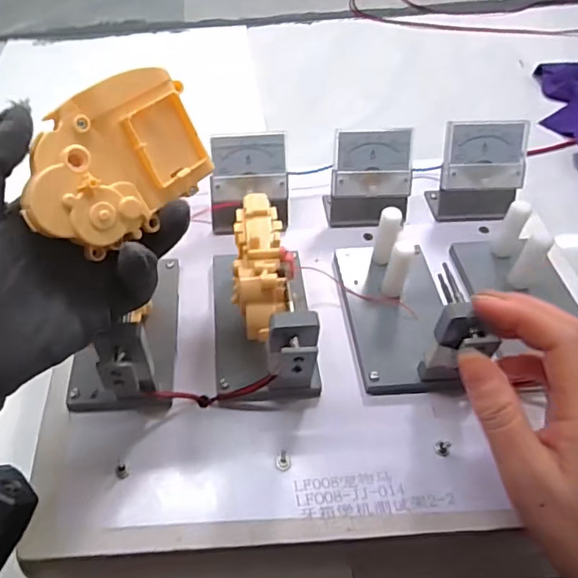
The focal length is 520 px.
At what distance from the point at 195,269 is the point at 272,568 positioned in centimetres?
21.6

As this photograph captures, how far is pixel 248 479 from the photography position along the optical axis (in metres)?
0.322

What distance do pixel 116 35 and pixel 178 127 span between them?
0.667 meters

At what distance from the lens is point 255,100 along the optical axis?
26.67 inches

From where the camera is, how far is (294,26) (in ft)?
2.701

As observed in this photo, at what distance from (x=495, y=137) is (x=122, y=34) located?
2.091ft

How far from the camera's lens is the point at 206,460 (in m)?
0.327

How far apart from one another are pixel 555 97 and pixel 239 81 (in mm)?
424

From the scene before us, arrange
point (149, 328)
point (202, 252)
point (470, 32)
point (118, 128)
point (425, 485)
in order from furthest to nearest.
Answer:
point (470, 32) → point (202, 252) → point (149, 328) → point (425, 485) → point (118, 128)

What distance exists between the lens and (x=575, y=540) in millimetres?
269

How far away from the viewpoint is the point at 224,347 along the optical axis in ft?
1.198

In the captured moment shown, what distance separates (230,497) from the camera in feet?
1.034

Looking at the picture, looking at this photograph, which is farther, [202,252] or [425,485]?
[202,252]

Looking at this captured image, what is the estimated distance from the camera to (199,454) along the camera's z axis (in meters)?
0.329

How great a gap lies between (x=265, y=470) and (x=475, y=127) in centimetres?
31.2

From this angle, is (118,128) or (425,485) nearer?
(118,128)

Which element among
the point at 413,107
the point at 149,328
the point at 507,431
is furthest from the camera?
the point at 413,107

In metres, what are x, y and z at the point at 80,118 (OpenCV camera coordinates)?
(-0.097, -0.079, 0.224)

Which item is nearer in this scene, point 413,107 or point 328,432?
point 328,432

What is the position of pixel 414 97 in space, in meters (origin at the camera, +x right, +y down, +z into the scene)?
(0.174, -0.274, 0.732)

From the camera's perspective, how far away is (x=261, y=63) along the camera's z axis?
733mm

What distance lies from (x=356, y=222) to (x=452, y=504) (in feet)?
0.733

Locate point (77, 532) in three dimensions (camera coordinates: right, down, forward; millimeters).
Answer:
(-119, 133, 291)
